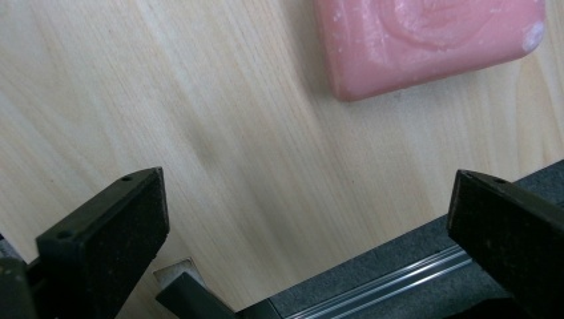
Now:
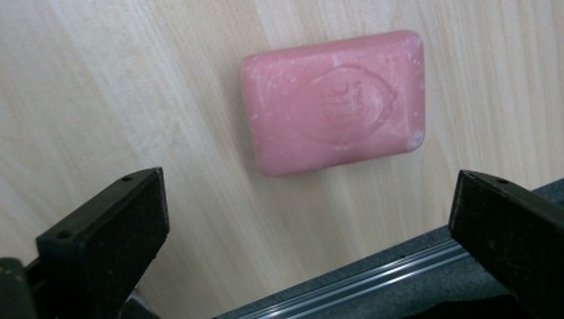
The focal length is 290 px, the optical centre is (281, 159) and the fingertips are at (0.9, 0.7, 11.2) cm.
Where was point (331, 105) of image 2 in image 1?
out of view
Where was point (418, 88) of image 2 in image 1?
out of view
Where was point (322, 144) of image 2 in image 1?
[420, 47]
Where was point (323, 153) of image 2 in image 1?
[421, 59]
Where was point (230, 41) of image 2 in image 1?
out of view
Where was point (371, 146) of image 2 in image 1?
[480, 48]
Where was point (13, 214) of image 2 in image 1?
[52, 175]
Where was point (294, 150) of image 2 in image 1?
[386, 57]
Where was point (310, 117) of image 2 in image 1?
[405, 11]
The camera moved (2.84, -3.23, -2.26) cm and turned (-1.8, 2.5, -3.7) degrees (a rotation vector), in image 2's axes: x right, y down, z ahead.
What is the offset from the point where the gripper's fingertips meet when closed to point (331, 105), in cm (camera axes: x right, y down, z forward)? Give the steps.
Match in image 1: out of view, so can't triangulate
Depth by eye ≈ 11.7 cm
Right of the camera = (x - centre x) * depth / focal length = (331 - 281) * 11.7 / 290 = 2.0 cm
Down from the camera = (y - centre y) * depth / focal length = (105 - 159) * 11.7 / 290 = -2.2 cm
From the fingertips = (right, down, depth) - fingertips = (2.0, -2.2, 11.7) - (0.9, 0.7, 11.2) = (1.1, -2.9, 0.5) cm
Between the fingers? no
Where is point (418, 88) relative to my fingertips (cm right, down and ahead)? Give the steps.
Match in image 1: out of view, so can't triangulate
Depth by eye ≈ 11.9 cm
Right of the camera = (x - centre x) * depth / focal length = (418 - 281) * 11.9 / 290 = 5.6 cm
Down from the camera = (y - centre y) * depth / focal length = (88 - 159) * 11.9 / 290 = -2.9 cm
From the fingertips = (right, down, depth) - fingertips = (5.6, -2.9, 11.9) - (0.9, 0.7, 11.2) = (4.7, -3.6, 0.7) cm
Between the fingers? no
